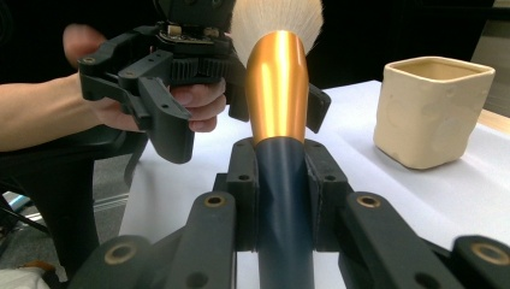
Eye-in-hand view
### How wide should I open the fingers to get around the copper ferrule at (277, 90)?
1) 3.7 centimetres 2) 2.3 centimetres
2

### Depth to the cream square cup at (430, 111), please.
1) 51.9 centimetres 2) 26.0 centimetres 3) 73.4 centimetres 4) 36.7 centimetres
2

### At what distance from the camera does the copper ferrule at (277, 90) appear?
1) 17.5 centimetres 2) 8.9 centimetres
2

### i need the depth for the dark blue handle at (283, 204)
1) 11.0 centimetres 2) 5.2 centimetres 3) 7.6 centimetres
3

